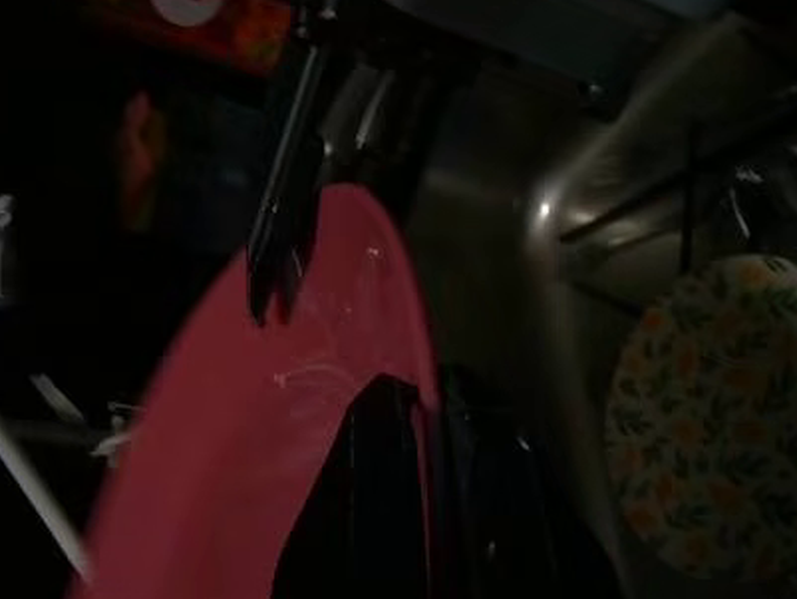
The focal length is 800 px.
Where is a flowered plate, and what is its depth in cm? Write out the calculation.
Position in the image: (744, 391)
Edges: (690, 573), (793, 264)
Size in the image = √((793 − 690)² + (573 − 264)²) = 326 px
True size ≈ 19.0 cm
Depth = focal length × true size ÷ size in the image = 800 × 19.0 ÷ 326 = 46.6 cm
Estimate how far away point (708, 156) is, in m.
0.549
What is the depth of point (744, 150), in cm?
52.4
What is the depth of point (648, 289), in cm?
57.4
